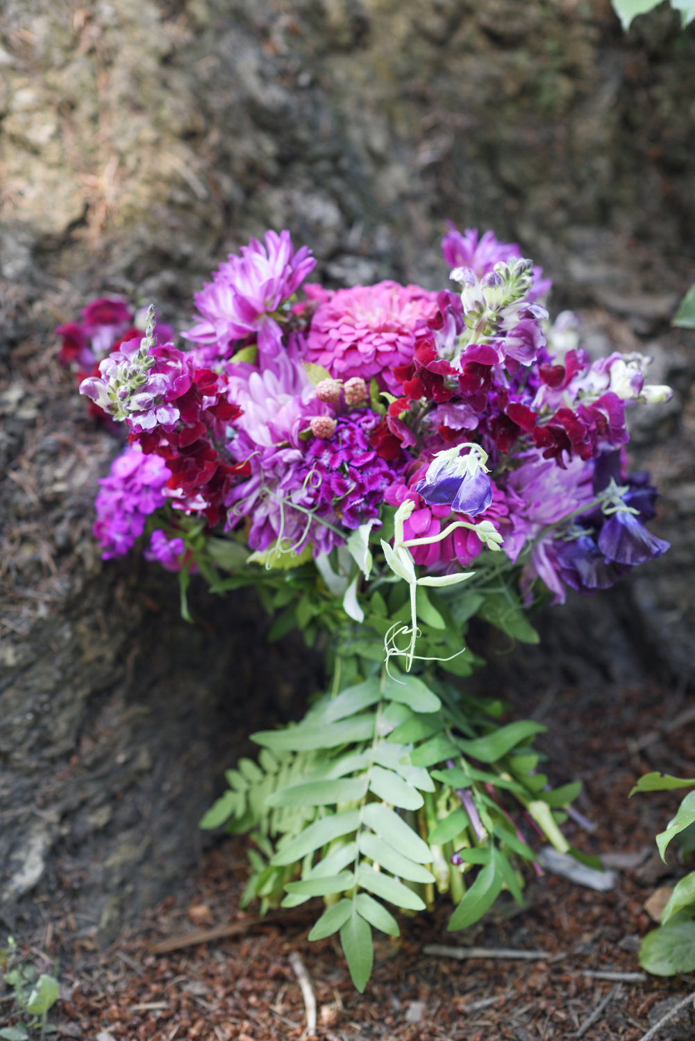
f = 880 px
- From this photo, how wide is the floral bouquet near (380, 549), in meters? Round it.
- I'd estimate 0.29 meters.
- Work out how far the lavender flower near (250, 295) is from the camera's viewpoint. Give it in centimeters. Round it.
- 46 centimeters from the camera.
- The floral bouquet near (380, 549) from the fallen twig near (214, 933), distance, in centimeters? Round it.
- Straight line: 26 centimeters.
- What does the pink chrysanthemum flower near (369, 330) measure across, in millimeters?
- Around 76 millimeters, I'd say.
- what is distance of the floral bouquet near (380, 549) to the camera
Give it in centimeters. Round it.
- It's 48 centimeters away.
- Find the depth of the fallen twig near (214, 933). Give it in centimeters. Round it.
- 53 centimeters from the camera.
